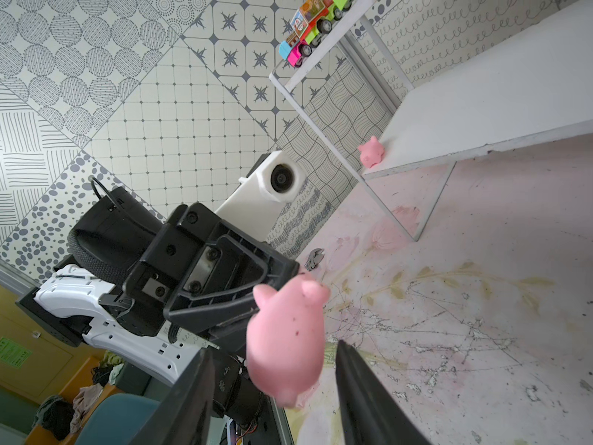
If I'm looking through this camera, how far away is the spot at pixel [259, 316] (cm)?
9.4 centimetres
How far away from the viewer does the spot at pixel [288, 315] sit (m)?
0.091 metres
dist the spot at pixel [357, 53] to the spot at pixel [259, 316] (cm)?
81.6 centimetres
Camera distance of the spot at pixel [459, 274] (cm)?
37.9 centimetres
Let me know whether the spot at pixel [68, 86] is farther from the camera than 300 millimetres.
Yes
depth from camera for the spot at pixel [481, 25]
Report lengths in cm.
49.4 centimetres
